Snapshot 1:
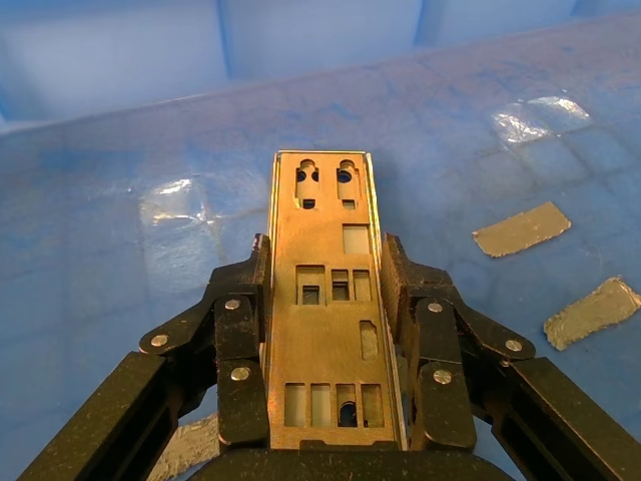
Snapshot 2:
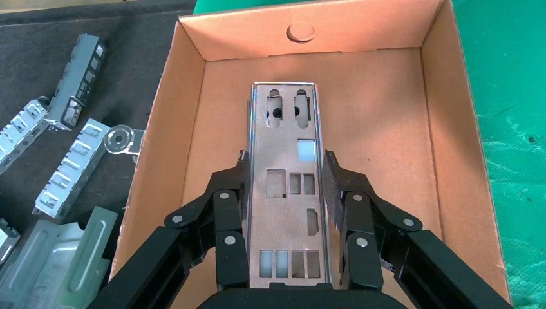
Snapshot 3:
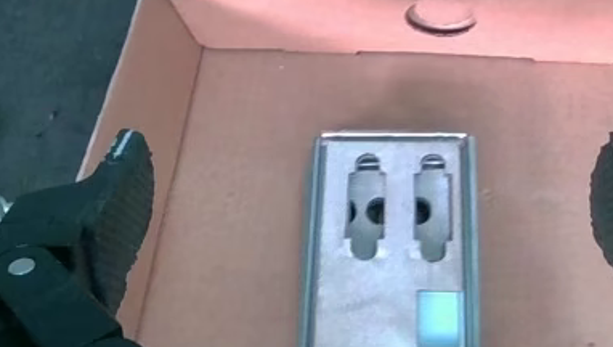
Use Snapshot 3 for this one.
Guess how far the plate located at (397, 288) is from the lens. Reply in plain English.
Along the camera's viewing axis, the plate located at (397, 288) is 19.4 cm out.
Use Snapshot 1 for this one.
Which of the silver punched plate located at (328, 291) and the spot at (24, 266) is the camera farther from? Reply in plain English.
Comparing the spot at (24, 266) and the silver punched plate located at (328, 291), the more distant object is the spot at (24, 266).
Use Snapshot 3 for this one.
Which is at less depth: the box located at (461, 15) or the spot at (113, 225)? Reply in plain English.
Out of the box located at (461, 15) and the spot at (113, 225), closest to the camera is the spot at (113, 225).
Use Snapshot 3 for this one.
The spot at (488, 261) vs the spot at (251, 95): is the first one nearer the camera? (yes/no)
yes
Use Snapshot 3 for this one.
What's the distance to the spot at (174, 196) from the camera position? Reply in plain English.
The camera is separated from the spot at (174, 196) by 23.6 cm.
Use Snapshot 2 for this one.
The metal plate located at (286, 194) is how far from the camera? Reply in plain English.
The depth of the metal plate located at (286, 194) is 16.7 cm.
